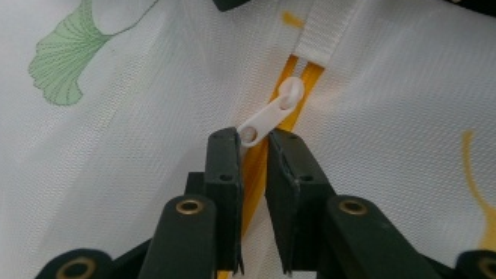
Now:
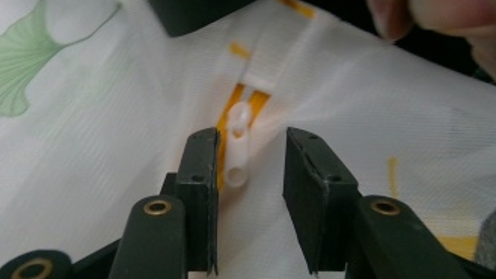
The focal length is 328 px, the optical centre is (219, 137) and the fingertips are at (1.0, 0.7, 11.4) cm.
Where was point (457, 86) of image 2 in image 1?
out of view
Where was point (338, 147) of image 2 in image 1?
[403, 121]
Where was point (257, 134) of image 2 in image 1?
[310, 111]
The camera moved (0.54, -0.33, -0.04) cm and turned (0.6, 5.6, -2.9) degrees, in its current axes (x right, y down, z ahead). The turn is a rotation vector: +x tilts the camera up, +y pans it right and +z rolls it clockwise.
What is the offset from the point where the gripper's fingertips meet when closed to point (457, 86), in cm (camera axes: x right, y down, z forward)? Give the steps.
In image 1: out of view, so can't triangulate
Estimated depth ≈ 10.8 cm
Right of the camera = (x - centre x) * depth / focal length = (457 - 219) * 10.8 / 328 = 7.8 cm
Down from the camera = (y - centre y) * depth / focal length = (86 - 137) * 10.8 / 328 = -1.7 cm
From the fingertips = (right, down, depth) - fingertips = (7.8, -1.7, 10.8) - (1.0, 0.7, 11.4) = (6.8, -2.4, -0.6) cm
Between the fingers? no
